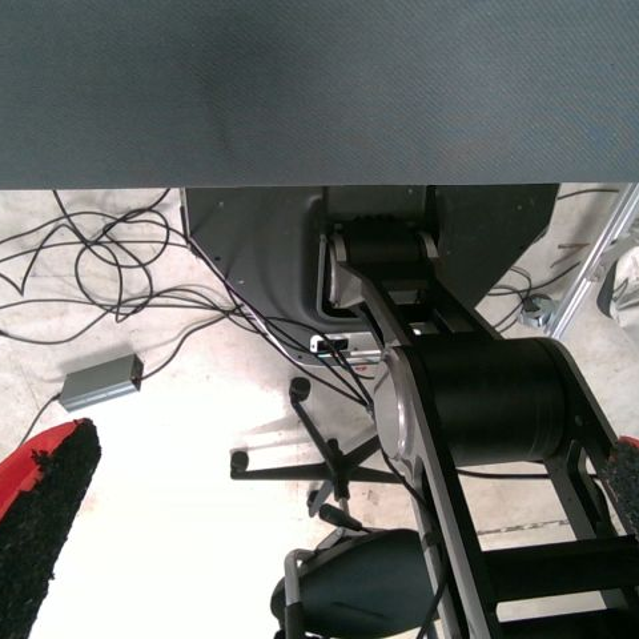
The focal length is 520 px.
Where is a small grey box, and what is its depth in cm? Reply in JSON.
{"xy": [100, 382], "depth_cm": 133.0}
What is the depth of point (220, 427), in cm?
157.9
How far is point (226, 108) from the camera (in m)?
0.144
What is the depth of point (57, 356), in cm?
133.2
